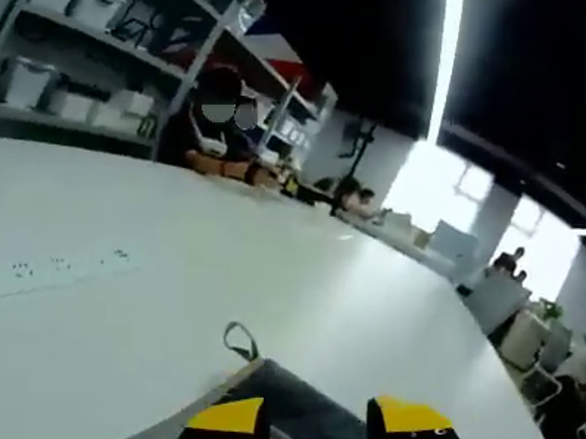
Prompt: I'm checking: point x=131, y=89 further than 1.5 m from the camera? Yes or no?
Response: Yes

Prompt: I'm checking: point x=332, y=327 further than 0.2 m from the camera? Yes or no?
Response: Yes

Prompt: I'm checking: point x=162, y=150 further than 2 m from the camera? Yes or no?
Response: No

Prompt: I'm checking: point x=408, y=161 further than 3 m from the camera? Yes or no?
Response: Yes

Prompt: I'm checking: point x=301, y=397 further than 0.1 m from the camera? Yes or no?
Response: Yes

